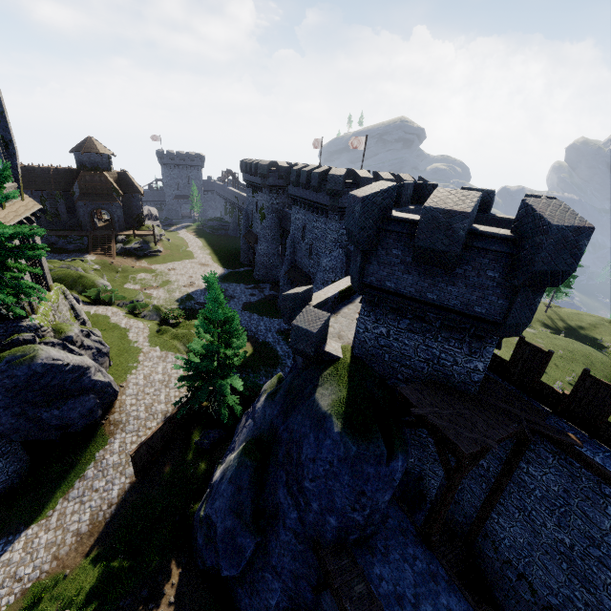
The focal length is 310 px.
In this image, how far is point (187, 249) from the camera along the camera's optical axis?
2346 inches

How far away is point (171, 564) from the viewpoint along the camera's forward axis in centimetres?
1493

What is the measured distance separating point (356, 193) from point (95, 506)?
66.7ft

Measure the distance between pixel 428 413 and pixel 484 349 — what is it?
9.64ft

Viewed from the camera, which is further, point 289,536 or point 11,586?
point 11,586

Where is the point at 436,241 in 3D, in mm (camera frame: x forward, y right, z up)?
(9305, 3998, 1963)

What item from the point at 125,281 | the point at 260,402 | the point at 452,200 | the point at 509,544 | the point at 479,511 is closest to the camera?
the point at 452,200

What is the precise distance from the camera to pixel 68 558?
14.5 metres

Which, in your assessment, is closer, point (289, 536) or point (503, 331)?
point (503, 331)

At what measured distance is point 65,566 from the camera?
1430 centimetres

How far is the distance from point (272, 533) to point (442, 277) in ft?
40.1

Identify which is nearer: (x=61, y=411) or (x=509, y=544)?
(x=509, y=544)

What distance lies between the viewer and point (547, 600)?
10844mm

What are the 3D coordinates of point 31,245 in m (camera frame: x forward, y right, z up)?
(13.26, -11.87, 2.59)

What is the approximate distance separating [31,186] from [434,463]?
6386 centimetres

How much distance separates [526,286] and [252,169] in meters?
43.6

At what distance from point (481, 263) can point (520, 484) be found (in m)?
8.50

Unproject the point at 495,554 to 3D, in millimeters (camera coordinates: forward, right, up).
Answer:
(12516, 7764, -10189)

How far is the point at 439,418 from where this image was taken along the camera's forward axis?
9.98 meters

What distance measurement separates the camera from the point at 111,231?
51.3m

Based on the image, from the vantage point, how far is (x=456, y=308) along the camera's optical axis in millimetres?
10023

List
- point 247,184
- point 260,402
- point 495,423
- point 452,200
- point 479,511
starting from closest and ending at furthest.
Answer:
point 452,200
point 495,423
point 479,511
point 260,402
point 247,184

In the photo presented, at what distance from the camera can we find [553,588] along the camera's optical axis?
1062cm
